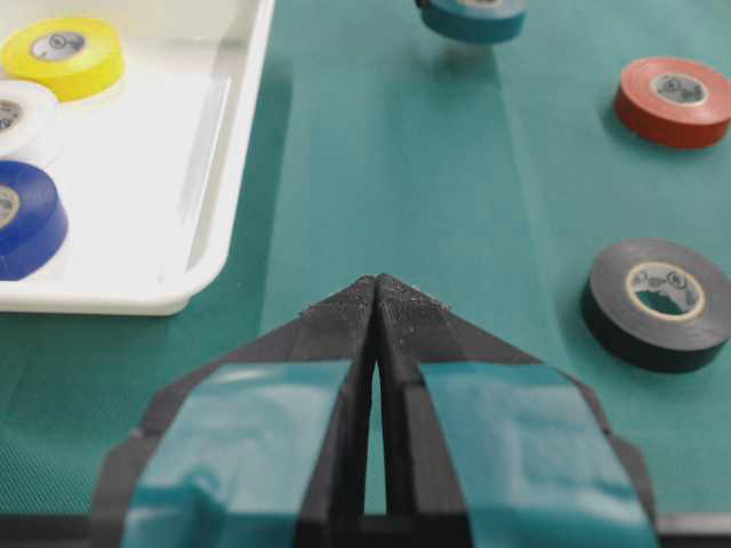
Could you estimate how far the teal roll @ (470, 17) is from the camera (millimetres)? 483mm.
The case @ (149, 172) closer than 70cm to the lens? Yes.
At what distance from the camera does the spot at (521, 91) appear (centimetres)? 50.6cm.
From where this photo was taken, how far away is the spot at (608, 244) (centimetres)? 40.0cm.
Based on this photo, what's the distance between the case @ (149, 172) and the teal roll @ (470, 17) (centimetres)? 23.4cm.
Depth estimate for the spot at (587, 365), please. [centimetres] 34.1cm.
